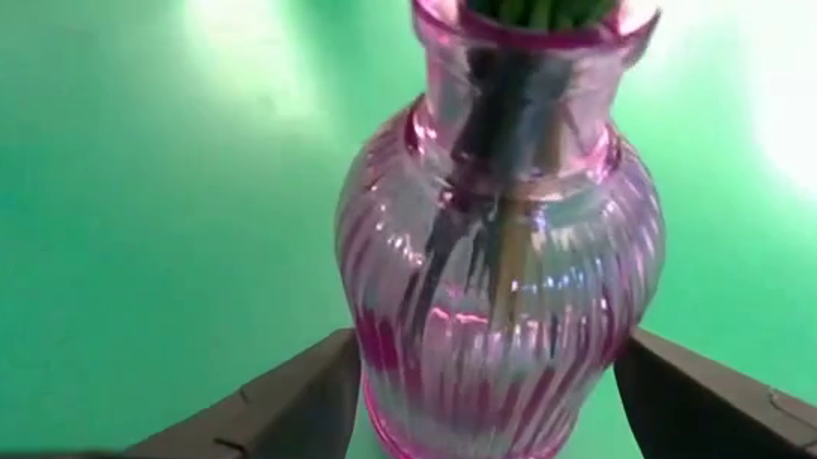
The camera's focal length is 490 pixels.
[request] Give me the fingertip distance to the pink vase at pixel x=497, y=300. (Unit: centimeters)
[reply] ~3.2 centimeters
